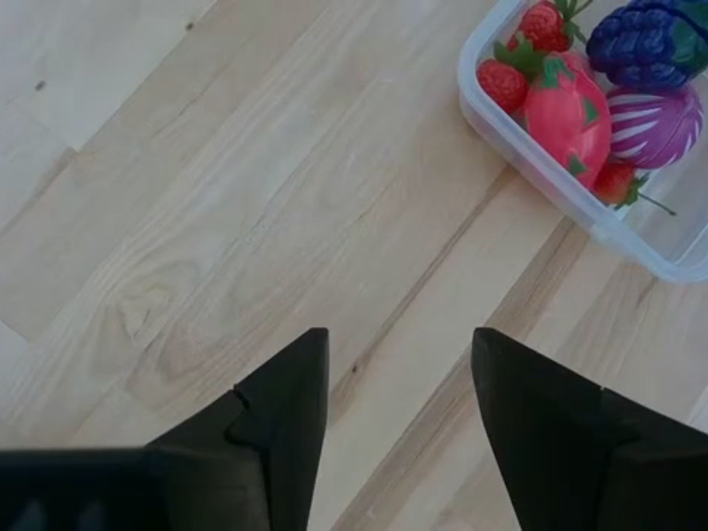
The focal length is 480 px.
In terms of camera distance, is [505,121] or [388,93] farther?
[388,93]

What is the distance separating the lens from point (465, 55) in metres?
0.23

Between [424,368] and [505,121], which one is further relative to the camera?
[424,368]

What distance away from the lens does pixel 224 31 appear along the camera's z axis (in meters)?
0.27

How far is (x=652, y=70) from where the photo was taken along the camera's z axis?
0.23 m

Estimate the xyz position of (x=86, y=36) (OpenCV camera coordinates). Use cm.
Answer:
(-14.5, -12.4, 25.9)

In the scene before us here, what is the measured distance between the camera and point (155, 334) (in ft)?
0.84

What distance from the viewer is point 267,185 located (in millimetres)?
267

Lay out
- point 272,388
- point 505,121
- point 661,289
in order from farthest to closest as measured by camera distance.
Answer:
point 661,289 → point 505,121 → point 272,388

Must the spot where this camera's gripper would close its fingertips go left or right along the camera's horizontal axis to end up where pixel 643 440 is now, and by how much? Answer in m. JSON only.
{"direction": "right", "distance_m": 0.024}

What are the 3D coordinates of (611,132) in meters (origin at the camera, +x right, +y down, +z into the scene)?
(0.137, -0.071, 0.251)

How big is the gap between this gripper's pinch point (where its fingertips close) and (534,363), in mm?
32

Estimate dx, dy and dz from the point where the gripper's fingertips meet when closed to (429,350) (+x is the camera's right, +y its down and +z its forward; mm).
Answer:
(32, 28, 163)

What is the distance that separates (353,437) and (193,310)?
0.11 metres

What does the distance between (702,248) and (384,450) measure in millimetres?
200

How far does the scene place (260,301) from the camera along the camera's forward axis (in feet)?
0.86

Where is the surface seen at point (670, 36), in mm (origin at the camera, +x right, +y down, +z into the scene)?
(149, -108, 222)

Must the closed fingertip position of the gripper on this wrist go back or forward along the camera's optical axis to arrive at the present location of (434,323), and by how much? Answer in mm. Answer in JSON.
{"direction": "forward", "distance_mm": 164}

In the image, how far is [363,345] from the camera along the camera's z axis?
0.880 ft

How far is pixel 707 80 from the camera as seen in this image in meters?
0.30

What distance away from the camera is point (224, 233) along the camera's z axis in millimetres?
262

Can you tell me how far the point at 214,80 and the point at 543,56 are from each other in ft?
0.59

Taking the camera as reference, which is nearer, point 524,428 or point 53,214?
point 524,428

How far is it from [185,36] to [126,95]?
0.05 meters

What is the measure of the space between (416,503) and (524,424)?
0.22m

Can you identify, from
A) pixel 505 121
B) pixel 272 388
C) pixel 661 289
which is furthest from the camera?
pixel 661 289

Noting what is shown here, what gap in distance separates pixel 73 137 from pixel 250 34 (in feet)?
0.36
